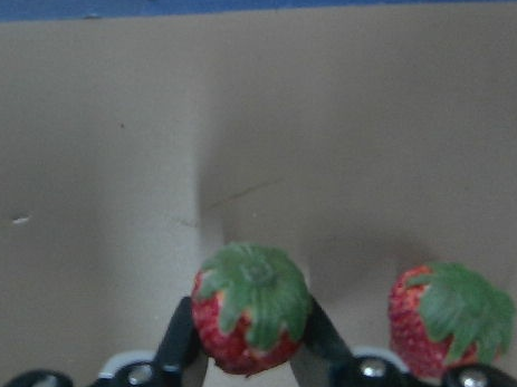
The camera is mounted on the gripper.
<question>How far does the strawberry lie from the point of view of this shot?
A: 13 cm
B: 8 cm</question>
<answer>A</answer>
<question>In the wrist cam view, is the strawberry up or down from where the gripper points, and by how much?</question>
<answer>2 cm up.</answer>
